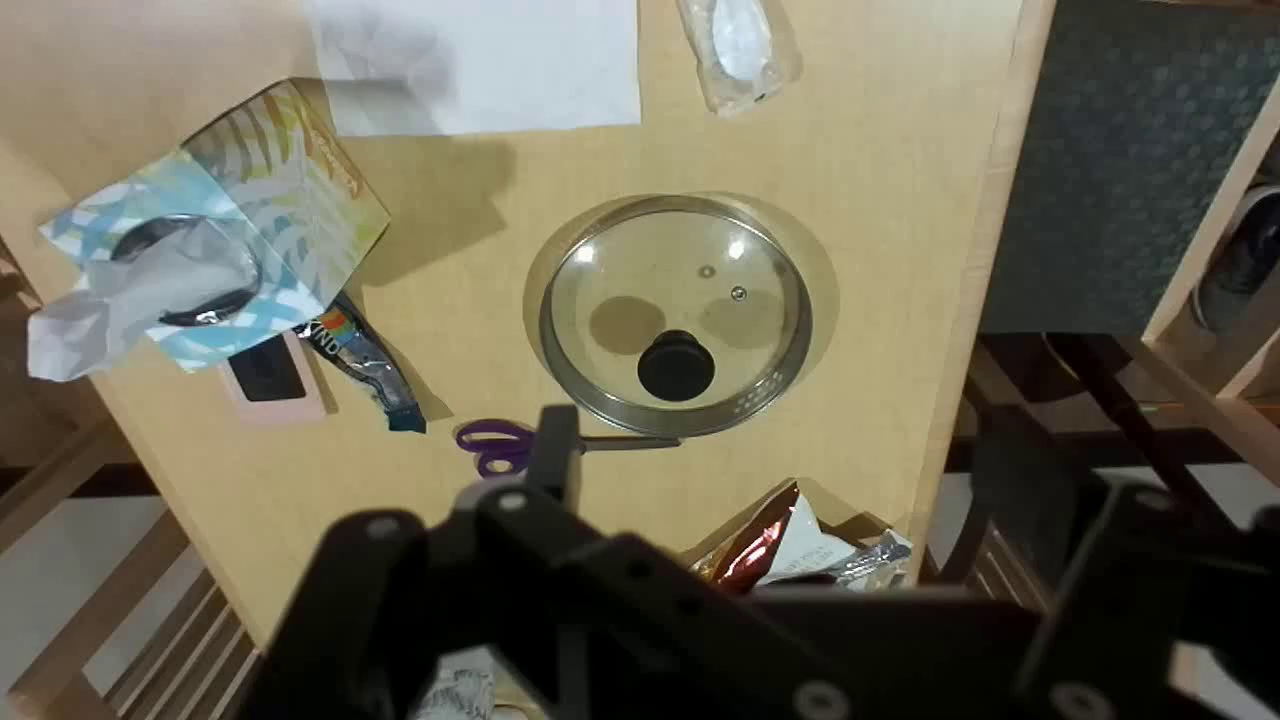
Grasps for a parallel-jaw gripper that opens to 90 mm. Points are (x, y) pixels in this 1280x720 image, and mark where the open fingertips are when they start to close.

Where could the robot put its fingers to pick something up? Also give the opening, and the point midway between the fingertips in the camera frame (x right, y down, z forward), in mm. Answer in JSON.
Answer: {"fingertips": [[685, 440], [690, 390]], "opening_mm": 57, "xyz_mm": [38, 47, 637]}

